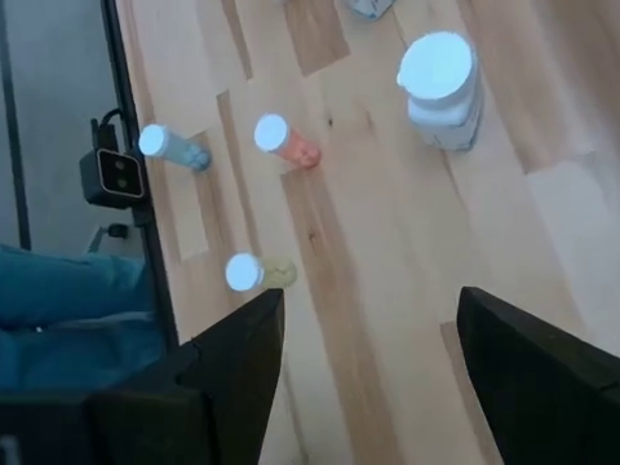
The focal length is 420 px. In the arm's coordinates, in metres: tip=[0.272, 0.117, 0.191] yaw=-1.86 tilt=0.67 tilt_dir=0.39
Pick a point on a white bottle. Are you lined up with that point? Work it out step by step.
White bottle: at (439, 72)
Where the gripper would land if lowered straight down: (478, 301)
Error right in the picture: about -0.004 m
Error up in the picture: about 0.124 m
Picture right, in the arm's axes = (cos(yaw), sin(yaw)) = (cos(-1.86), sin(-1.86)) = (-0.285, -0.958)
Picture up, in the arm's axes = (-sin(yaw), cos(yaw)) = (0.958, -0.285)
Move = error right * picture right + error up * picture up = -0.004 * (-0.285, -0.958) + 0.124 * (0.958, -0.285) = (0.120, -0.032) m
Target = tip + move = (0.272, 0.117) + (0.120, -0.032) = (0.392, 0.085) m
Distance to move = sqrt(0.120^2 + (-0.032)^2) = 0.124 m
Lined up (within 0.02 m)? 0.124 >= 0.02, so no
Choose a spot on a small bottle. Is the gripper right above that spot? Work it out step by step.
Small bottle: at (162, 144)
Where the gripper would land if lowered straight down: (478, 301)
Error right in the picture: about -0.228 m
Error up in the picture: about 0.124 m
Picture right, in the arm's axes = (cos(yaw), sin(yaw)) = (cos(-1.86), sin(-1.86)) = (-0.285, -0.958)
Picture up, in the arm's axes = (-sin(yaw), cos(yaw)) = (0.958, -0.285)
Move = error right * picture right + error up * picture up = -0.228 * (-0.285, -0.958) + 0.124 * (0.958, -0.285) = (0.184, 0.183) m
Target = tip + move = (0.272, 0.117) + (0.184, 0.183) = (0.456, 0.300) m
Distance to move = sqrt(0.184^2 + 0.183^2) = 0.260 m
Lined up (within 0.02 m)? 0.260 >= 0.02, so no
